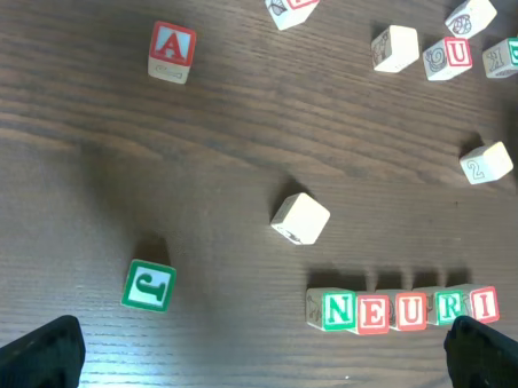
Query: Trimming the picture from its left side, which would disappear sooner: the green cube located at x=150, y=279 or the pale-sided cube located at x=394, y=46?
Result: the green cube
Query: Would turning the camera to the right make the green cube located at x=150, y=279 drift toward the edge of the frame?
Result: yes
